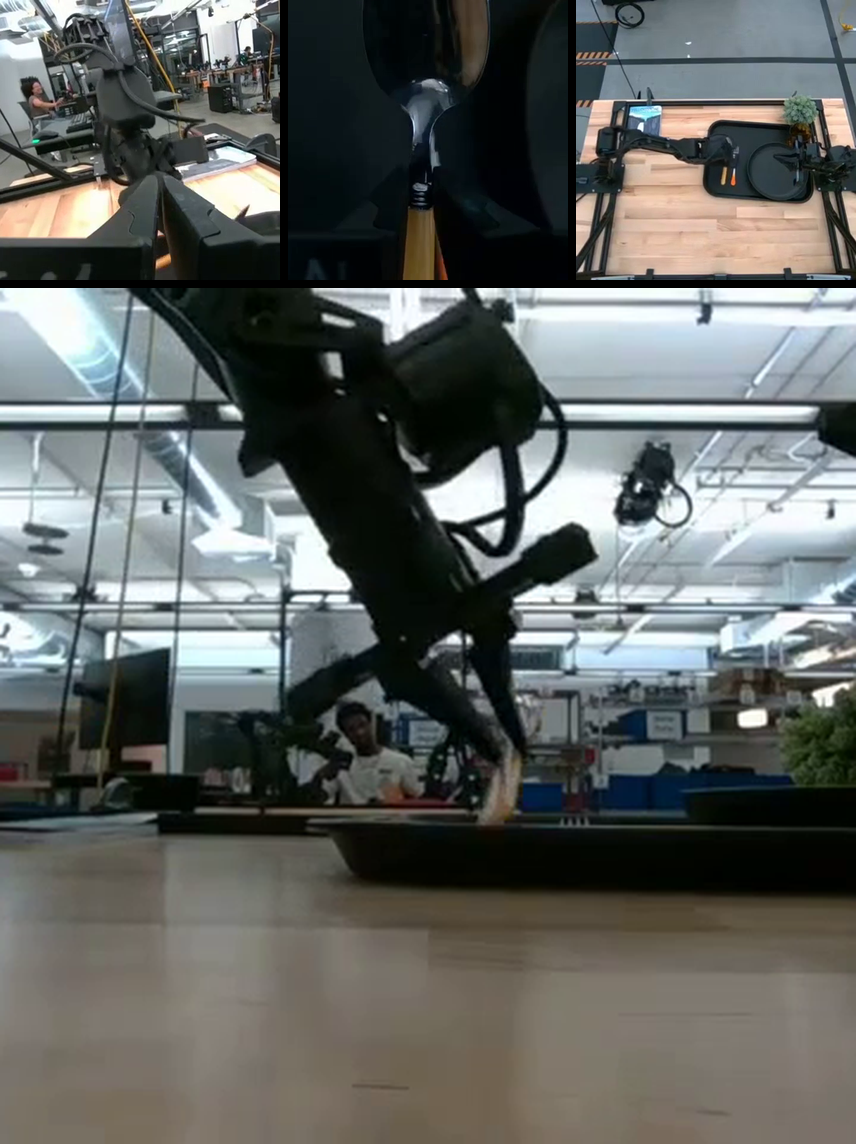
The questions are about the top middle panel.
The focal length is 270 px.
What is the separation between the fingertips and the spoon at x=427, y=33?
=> About 2.3 in from the spoon at x=427, y=33.
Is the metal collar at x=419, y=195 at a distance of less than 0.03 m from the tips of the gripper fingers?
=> yes
